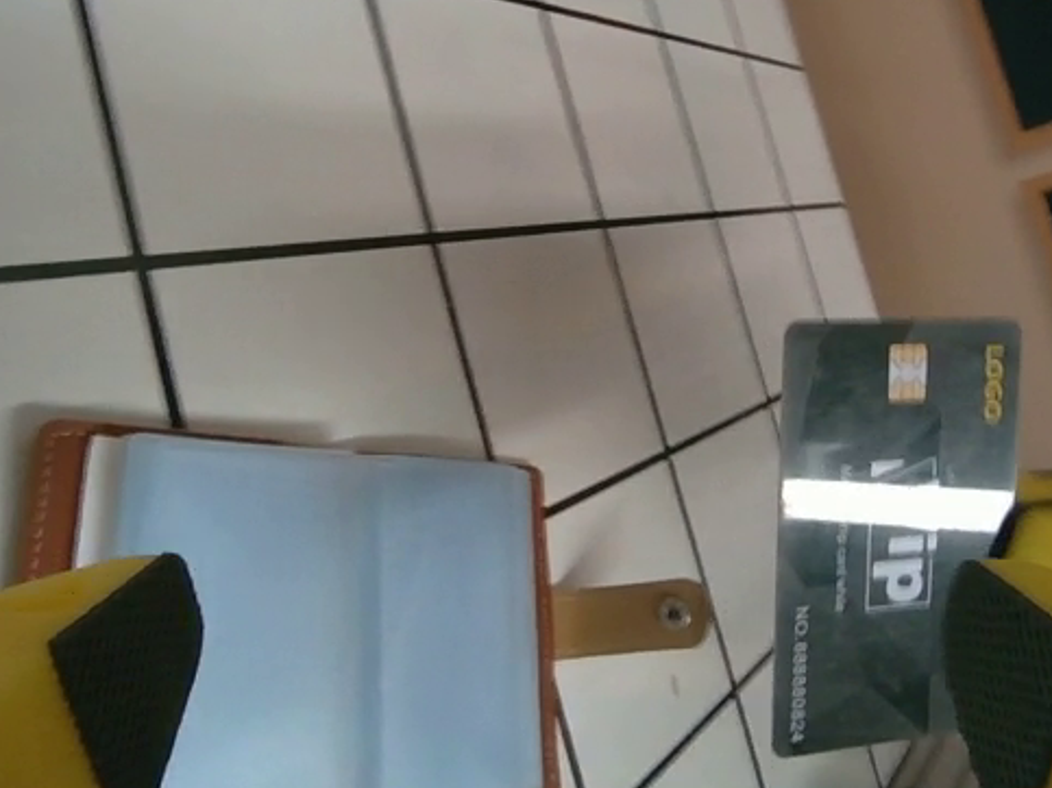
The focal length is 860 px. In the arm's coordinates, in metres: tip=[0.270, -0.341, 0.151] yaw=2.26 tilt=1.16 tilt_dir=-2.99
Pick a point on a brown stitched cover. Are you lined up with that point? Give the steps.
Brown stitched cover: pixel (62, 445)
Spot straight below the gripper: (47, 641)
Gap right in the picture ≈ -0.007 m
Gap up in the picture ≈ 0.040 m
Picture right, in the arm's axes = (cos(yaw), sin(yaw)) = (cos(2.26), sin(2.26)) = (-0.636, 0.772)
Picture up, in the arm's axes = (-sin(yaw), cos(yaw)) = (-0.772, -0.636)
Move = gap right × picture right + gap up × picture up = -0.007 × (-0.636, 0.772) + 0.040 × (-0.772, -0.636) = (-0.026, -0.031) m
Goal = tip + move = (0.270, -0.341) + (-0.026, -0.031) = (0.244, -0.372) m
Length of the move = √((-0.026)² + (-0.031)²) = 0.040 m
Lined up (within 0.02 m)? 0.040 ≥ 0.02, so no
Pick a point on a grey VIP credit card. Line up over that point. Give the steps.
Grey VIP credit card: pixel (898, 464)
Spot straight below the gripper: (47, 641)
Gap right in the picture ≈ 0.094 m
Gap up in the picture ≈ 0.032 m
Picture right, in the arm's axes = (cos(yaw), sin(yaw)) = (cos(2.26), sin(2.26)) = (-0.636, 0.772)
Picture up, in the arm's axes = (-sin(yaw), cos(yaw)) = (-0.772, -0.636)
Move = gap right × picture right + gap up × picture up = 0.094 × (-0.636, 0.772) + 0.032 × (-0.772, -0.636) = (-0.084, 0.052) m
Goal = tip + move = (0.270, -0.341) + (-0.084, 0.052) = (0.186, -0.289) m
Length of the move = √((-0.084)² + 0.052²) = 0.099 m
Lined up to begin with (within 0.02 m)? 0.099 ≥ 0.02, so no
